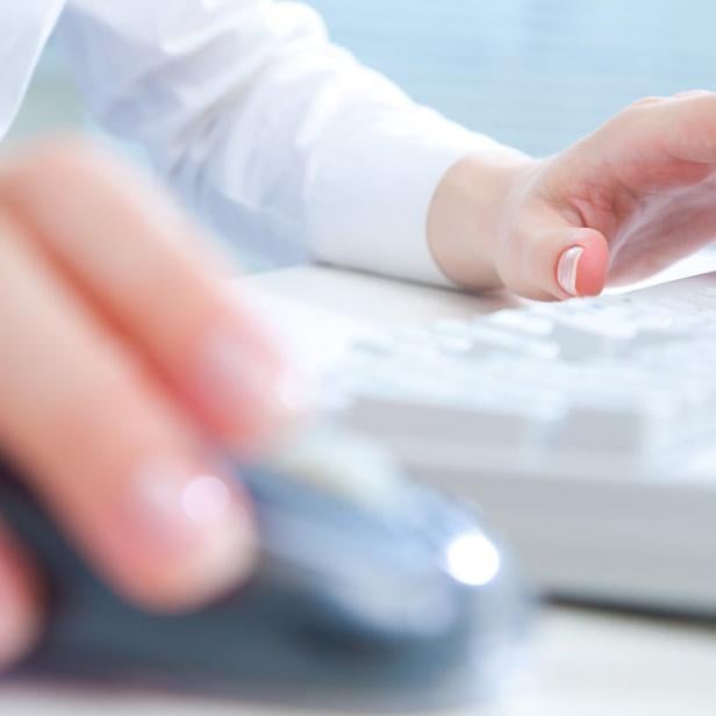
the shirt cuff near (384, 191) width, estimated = 8.4 cm
